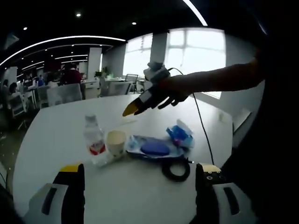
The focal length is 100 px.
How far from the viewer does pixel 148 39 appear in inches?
105.02

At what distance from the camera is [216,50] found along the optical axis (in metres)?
1.27

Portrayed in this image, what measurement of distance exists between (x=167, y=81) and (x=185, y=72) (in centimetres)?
231.7

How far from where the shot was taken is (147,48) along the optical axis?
9.223 ft

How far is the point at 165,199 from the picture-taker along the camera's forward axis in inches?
7.81

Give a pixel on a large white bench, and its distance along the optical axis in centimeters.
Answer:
(153, 191), 22.3 centimeters

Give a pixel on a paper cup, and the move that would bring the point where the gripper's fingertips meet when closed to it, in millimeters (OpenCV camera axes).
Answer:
(116, 141), offset (-85, 22, 164)

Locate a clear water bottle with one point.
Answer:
[94,139]

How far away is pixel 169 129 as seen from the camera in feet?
1.59

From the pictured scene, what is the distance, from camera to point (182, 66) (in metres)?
2.12

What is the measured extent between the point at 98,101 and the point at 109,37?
4.38m

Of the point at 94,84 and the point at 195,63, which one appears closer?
the point at 195,63

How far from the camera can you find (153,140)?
1.369 ft

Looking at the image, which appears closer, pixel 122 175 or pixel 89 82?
pixel 122 175

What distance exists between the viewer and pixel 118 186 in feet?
0.74

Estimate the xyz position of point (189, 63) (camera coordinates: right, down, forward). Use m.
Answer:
(1.051, -1.320, 1.945)

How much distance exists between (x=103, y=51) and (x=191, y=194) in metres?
6.91

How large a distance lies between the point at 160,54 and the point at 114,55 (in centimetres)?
330.2

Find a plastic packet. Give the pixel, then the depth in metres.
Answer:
(140, 142), 0.391 metres

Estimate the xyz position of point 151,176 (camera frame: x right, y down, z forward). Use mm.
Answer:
(18, 182, 269)

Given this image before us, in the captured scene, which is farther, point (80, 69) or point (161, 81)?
point (80, 69)
